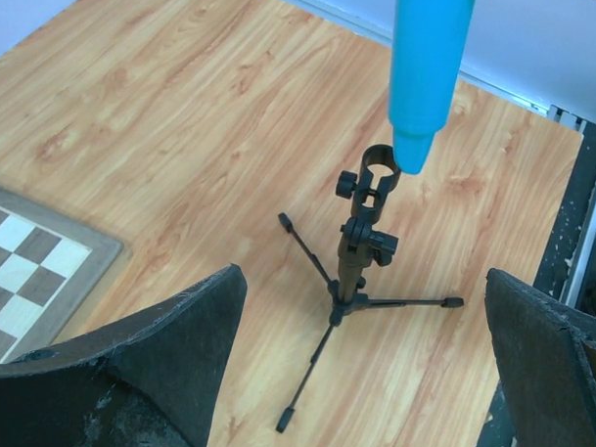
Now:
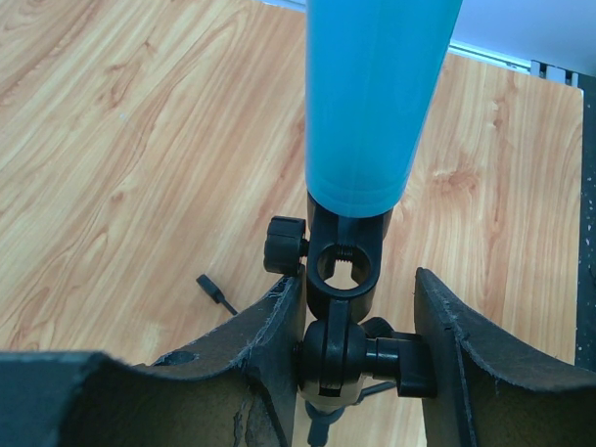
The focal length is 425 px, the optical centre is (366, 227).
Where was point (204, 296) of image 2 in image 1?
[280, 227]
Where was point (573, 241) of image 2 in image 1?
[542, 242]
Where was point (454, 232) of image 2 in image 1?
[456, 219]
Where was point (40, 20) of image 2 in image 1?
[201, 26]
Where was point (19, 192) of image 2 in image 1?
[176, 141]
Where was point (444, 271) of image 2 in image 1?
[443, 243]
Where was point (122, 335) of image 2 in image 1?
[228, 241]
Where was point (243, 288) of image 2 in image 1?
[306, 227]
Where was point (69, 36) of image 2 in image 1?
[218, 40]
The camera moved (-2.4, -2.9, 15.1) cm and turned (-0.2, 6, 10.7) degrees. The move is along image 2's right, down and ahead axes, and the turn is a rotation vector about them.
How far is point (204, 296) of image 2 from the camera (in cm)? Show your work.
Same point in image 1: (280, 227)
Lens distortion: small
Without the rotation = (280, 227) rotated by (0.2, -6, -10.7) degrees = (234, 246)
Disparity in y = 246 - 296 = -50 px
Pixels from centre = 246 - 227 = 19 px
Depth = (focal length * move down - pixels from centre * move ahead) / disparity = (425 * (-2.9) - 19 * 15.1) / (-50) = (-1232.5 - 286.9) / (-50) = -1519.4 / (-50) = 30.4 cm
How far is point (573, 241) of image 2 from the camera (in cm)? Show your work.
Same point in image 1: (542, 242)
Lens distortion: small
Without the rotation = (542, 242) rotated by (0.2, -6, -10.7) degrees = (492, 212)
Disparity in x = 492 - 573 = -81 px
Pixels from centre = 492 - 366 = 126 px
Depth = (focal length * move right - pixels from centre * move ahead) / disparity = (425 * (-2.4) - 126 * 15.1) / (-81) = (-1020 - 1902.6) / (-81) = -2922.6 / (-81) = 36.1 cm
